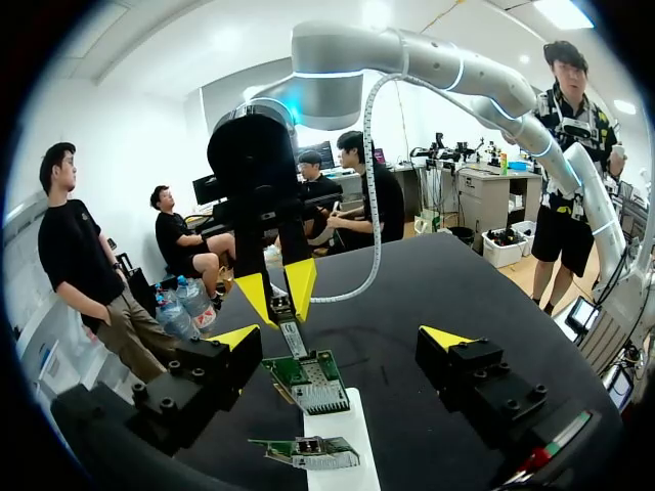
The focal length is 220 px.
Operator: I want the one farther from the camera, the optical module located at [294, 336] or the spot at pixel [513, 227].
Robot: the spot at pixel [513, 227]
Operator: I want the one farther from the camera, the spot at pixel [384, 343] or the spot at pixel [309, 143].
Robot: the spot at pixel [309, 143]
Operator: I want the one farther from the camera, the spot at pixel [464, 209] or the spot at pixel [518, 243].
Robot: the spot at pixel [464, 209]
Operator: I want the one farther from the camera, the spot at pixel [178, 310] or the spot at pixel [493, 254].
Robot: the spot at pixel [493, 254]
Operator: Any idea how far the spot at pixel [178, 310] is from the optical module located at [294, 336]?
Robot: ~1.64 metres
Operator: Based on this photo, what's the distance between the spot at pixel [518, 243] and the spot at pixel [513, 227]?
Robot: ~0.30 metres
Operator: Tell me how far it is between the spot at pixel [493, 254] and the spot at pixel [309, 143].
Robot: ~2.39 metres
